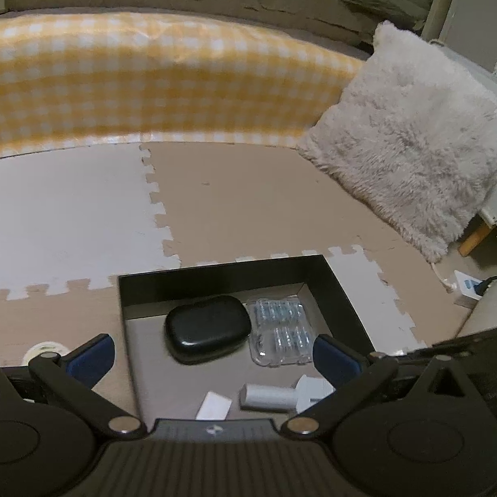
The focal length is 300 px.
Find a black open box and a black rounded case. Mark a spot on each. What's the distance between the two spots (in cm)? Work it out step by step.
Black open box: pixel (226, 270), depth ≈ 26.3 cm
Black rounded case: pixel (207, 328), depth ≈ 25.5 cm
Offset in the image plane ≈ 5.2 cm
Depth offset = 26.3 − 25.5 = 0.8 cm
Distance = √(offset in the image plane² + depth offset²) = √(5.2² + 0.8²) = 5.3 cm
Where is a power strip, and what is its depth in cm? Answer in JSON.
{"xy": [469, 284], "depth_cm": 39.4}
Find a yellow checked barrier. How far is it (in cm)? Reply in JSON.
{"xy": [117, 89], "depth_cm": 38.6}
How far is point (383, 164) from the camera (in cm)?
43.3
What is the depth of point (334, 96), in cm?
48.9
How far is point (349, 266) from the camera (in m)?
0.386
